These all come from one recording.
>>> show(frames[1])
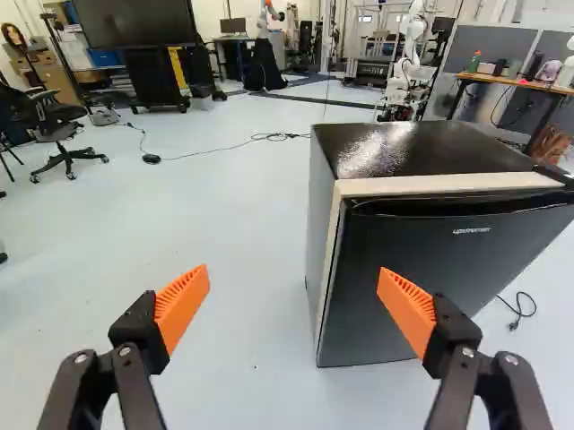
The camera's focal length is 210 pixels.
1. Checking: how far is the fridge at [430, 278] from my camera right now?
I'd say 0.481 m.
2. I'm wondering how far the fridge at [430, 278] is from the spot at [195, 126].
I get 3.740 m.
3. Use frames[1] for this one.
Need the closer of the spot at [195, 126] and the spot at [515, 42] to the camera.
The spot at [515, 42] is nearer.
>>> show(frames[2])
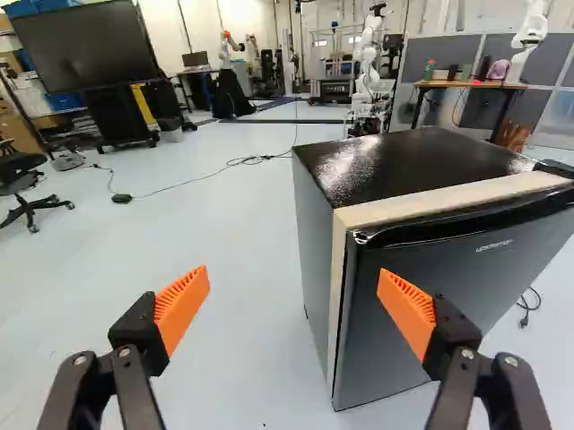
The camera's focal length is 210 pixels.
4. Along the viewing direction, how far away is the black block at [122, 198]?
Estimated at 2.157 m.
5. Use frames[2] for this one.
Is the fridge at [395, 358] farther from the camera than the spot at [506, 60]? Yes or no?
no
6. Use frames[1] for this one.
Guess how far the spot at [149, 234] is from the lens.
Close to 1.463 m.
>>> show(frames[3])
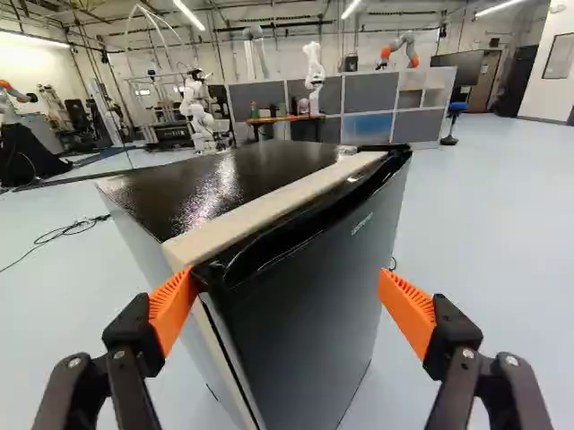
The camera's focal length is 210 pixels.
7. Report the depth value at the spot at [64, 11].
That's 5.080 m.
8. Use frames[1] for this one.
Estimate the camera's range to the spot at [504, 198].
About 0.362 m.
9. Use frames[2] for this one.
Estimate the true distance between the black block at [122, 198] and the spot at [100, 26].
Around 2.419 m.
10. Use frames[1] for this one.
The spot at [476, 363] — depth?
0.099 m or so.
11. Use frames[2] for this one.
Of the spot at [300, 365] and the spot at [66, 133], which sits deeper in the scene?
Farther: the spot at [66, 133]
